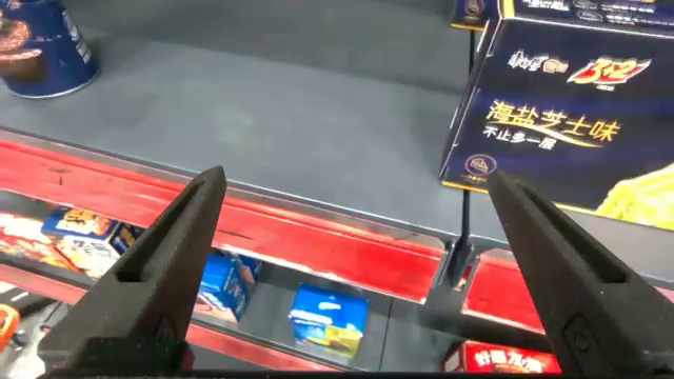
Work out how far the surface at (265,218) is from the surface at (101,21).
The surface at (101,21) lies at a distance from the surface at (265,218) of about 29.4 centimetres.

From the surface at (80,184), how far is the surface at (337,208)?
The distance from the surface at (80,184) to the surface at (337,208) is 19.4 centimetres.

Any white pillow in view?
no

checking depth order, the surface at (369,363) or the dark blue box at (569,117) nearer the camera?
Depth-wise, of the surface at (369,363) and the dark blue box at (569,117), the nearer is the dark blue box at (569,117).

